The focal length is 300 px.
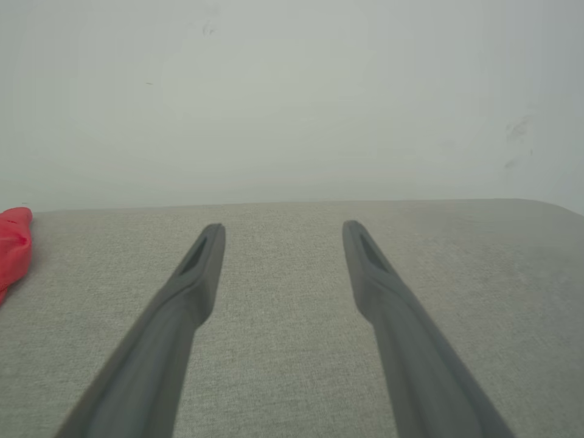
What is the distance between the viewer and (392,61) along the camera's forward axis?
22.80 inches

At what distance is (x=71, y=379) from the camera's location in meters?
0.203

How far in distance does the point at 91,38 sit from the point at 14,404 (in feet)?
1.712

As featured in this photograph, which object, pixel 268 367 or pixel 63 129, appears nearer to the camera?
pixel 268 367

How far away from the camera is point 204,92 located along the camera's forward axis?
0.538 metres

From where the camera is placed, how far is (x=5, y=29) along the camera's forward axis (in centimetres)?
43.7

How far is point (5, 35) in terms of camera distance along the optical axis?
44.1 centimetres

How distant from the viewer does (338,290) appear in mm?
294

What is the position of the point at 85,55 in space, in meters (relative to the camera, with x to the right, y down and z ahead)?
(-0.341, -0.271, 0.477)

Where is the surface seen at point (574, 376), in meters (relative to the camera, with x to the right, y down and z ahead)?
(0.228, 0.128, 0.227)

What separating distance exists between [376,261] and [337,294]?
0.713 ft

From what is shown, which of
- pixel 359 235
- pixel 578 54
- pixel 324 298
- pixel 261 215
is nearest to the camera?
pixel 359 235

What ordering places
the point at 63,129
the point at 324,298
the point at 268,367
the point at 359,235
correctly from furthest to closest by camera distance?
the point at 63,129 > the point at 324,298 > the point at 268,367 > the point at 359,235

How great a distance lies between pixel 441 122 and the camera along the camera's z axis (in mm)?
662

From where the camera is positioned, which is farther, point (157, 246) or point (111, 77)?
point (111, 77)

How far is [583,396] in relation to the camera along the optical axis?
21.4 cm

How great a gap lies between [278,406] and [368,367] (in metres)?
0.073

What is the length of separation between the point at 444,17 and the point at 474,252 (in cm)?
48.6

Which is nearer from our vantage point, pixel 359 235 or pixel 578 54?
pixel 359 235

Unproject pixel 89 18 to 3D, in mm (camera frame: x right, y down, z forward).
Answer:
(-324, -320, 456)

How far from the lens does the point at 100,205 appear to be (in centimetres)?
59.6

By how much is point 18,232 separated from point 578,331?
56.2 cm

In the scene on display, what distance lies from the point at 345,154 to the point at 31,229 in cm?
54.9
